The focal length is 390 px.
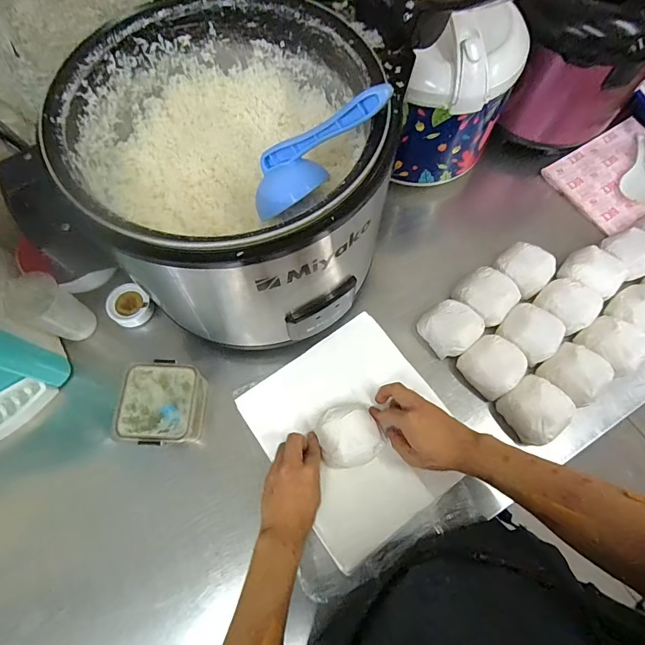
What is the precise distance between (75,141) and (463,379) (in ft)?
1.920

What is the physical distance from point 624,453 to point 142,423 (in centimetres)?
150.2

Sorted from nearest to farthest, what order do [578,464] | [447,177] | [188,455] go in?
[188,455] → [447,177] → [578,464]

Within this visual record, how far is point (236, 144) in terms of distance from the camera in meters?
0.563

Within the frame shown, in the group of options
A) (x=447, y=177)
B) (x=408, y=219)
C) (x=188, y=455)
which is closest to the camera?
(x=188, y=455)

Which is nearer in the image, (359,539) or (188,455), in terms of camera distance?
(359,539)

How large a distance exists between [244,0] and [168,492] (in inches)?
25.77

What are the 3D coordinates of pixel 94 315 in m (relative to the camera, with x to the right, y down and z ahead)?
(-0.375, -0.011, 0.649)

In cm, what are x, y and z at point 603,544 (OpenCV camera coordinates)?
(26.4, 20.8, 37.0)

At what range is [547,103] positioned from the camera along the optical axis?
0.694m

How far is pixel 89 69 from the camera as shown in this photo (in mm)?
437

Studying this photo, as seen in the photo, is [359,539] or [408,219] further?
[408,219]

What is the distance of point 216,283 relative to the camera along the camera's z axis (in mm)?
501

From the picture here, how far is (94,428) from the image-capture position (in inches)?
27.77

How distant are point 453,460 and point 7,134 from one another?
0.662m

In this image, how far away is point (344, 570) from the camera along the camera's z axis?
1.683ft

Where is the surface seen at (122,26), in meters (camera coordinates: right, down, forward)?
(-0.227, -0.335, 0.447)

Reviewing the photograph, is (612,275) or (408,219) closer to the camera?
(612,275)

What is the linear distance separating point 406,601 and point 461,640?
5.9 cm

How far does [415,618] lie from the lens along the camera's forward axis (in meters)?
0.402

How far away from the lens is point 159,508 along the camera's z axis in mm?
568

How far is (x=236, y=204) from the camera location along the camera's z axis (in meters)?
0.540

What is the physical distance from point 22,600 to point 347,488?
1.451 ft
